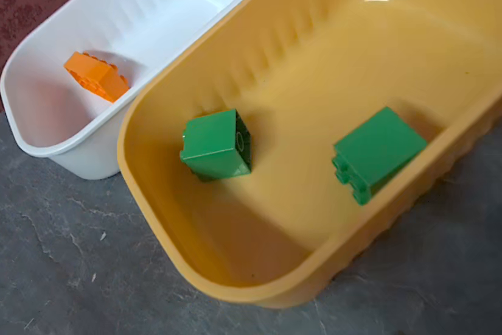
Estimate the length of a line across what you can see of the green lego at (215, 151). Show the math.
True size ~ 4.2 cm
Edge pixels: (209, 115), (220, 178)
Size in pixels = sqrt((220 - 209)**2 + (178 - 115)**2) = 64 px
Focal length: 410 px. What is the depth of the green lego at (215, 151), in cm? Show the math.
Distance from the camera = focal length * true size / size in pixels = 410 * 4.2 / 64 = 26.9 cm
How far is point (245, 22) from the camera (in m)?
0.29
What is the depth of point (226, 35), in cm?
29.0
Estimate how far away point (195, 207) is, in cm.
28.9
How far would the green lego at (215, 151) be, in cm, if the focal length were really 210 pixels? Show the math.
Distance from the camera = focal length * true size / size in pixels = 210 * 4.2 / 64 = 13.8 cm
